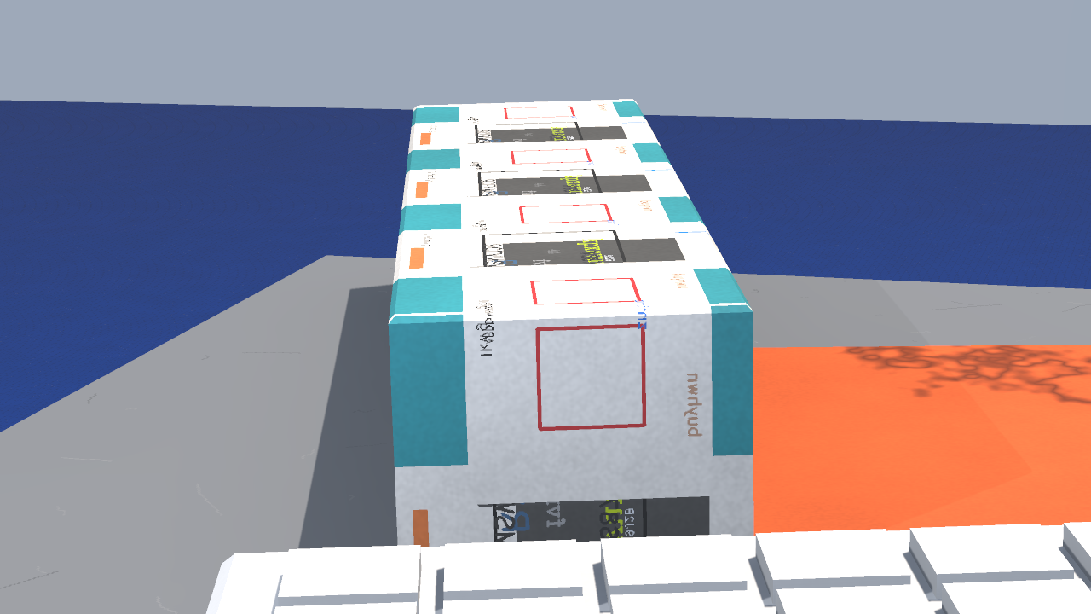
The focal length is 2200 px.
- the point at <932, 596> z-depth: 25.6 centimeters.
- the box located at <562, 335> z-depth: 29.1 centimeters.
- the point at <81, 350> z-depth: 294.7 centimeters.
